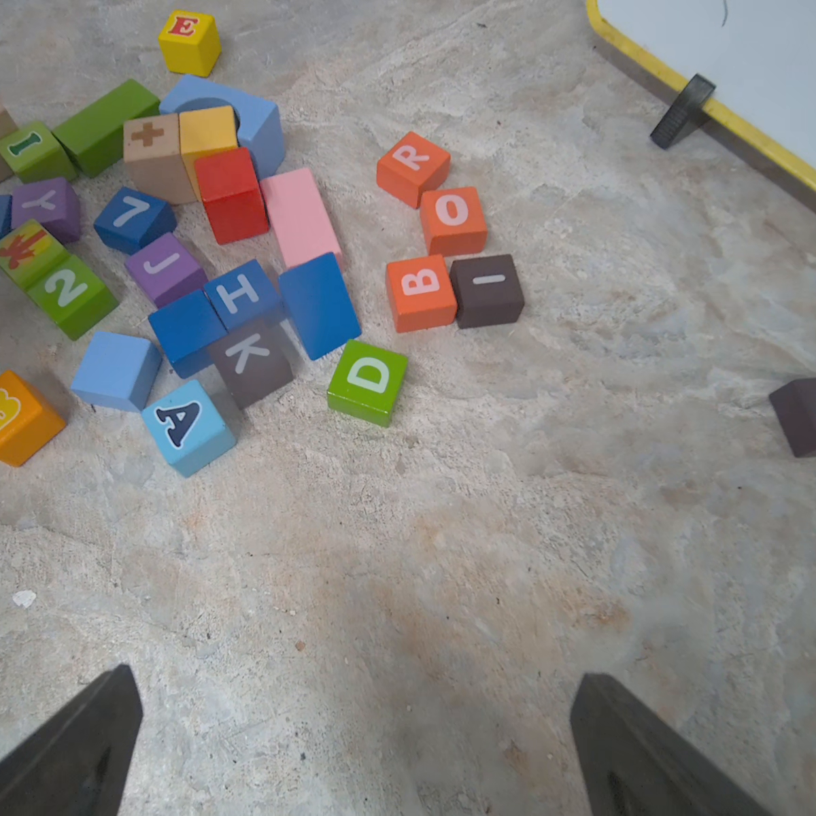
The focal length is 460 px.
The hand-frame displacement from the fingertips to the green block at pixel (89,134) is 6 inches to the left, 5 inches up and 10 inches forward.
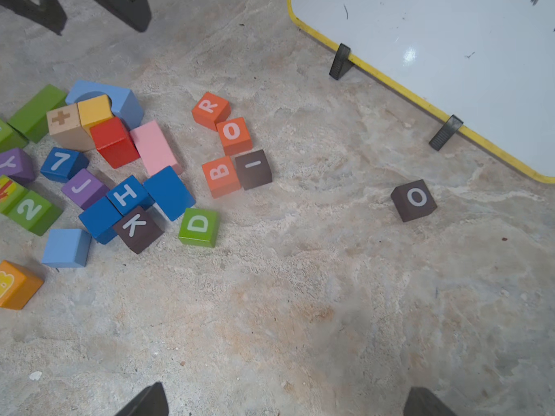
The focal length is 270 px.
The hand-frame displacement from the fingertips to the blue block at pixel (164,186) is 5 inches to the left, 1 inch up and 7 inches forward.
